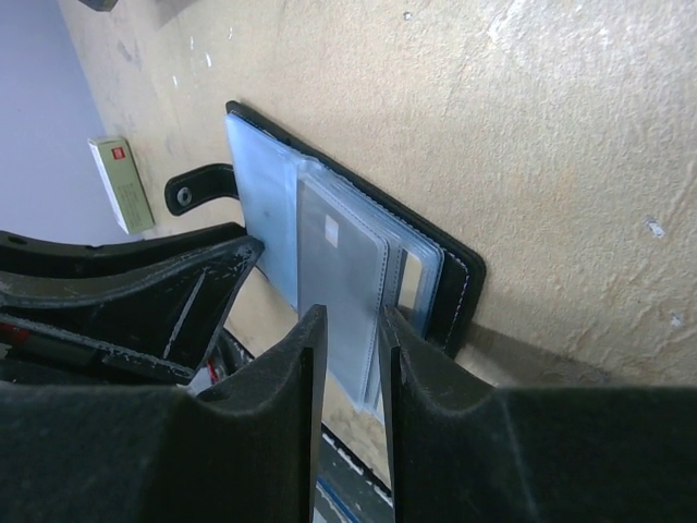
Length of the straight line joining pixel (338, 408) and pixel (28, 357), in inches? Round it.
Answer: 6 inches
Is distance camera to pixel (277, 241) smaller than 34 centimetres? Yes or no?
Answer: yes
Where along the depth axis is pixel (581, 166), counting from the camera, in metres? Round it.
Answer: 0.09 metres
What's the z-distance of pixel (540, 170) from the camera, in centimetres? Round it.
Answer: 10 centimetres
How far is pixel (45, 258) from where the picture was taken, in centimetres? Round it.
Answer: 20 centimetres
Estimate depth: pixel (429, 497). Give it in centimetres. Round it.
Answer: 7 centimetres
